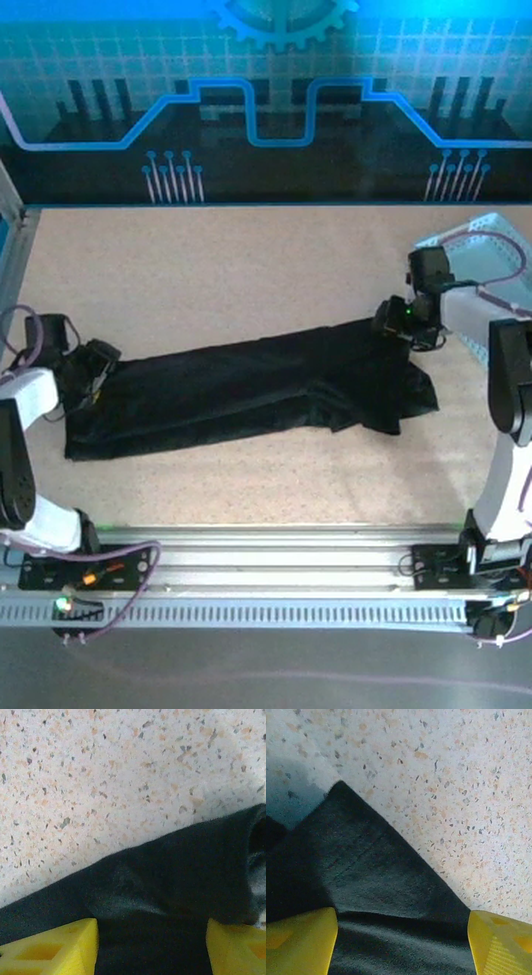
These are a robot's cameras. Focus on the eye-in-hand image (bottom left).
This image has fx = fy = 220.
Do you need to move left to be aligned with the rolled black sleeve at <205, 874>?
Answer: no
